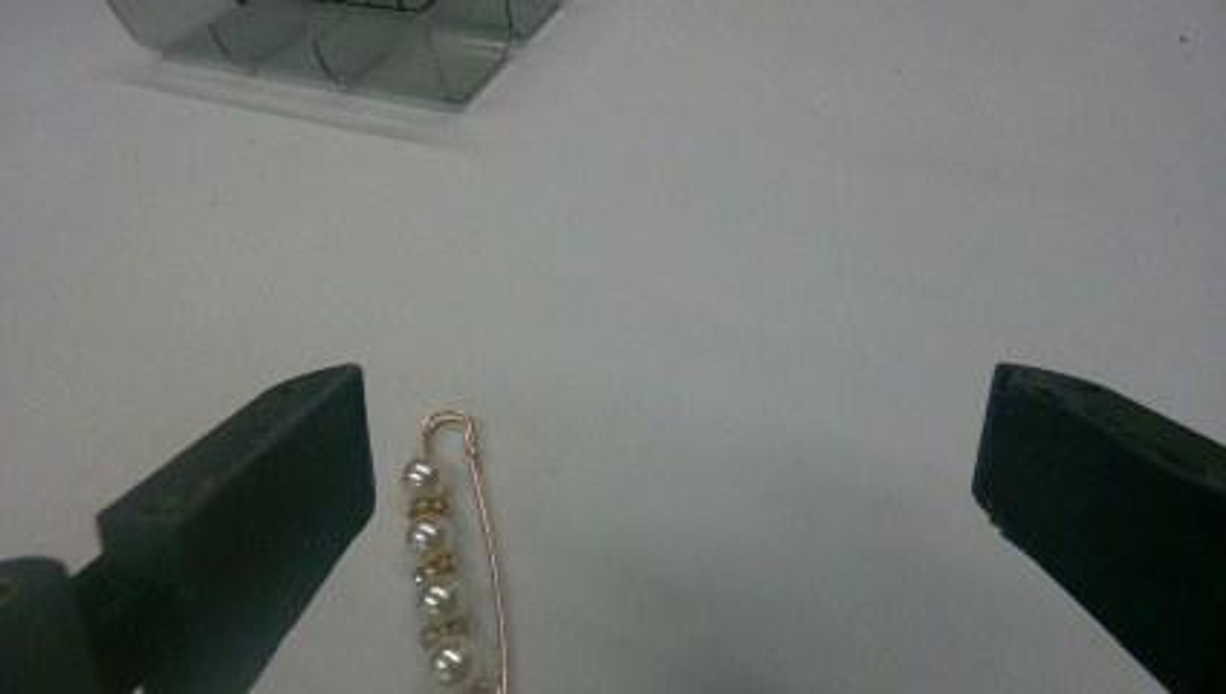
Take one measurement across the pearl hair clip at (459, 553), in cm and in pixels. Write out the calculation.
Real span: about 1.8 cm
Endpoints: (419, 558), (494, 549)
Apparent span = sqrt((494 - 419)^2 + (558 - 549)^2) = 76 px
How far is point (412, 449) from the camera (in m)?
0.17
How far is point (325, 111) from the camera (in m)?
0.28
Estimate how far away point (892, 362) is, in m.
0.18
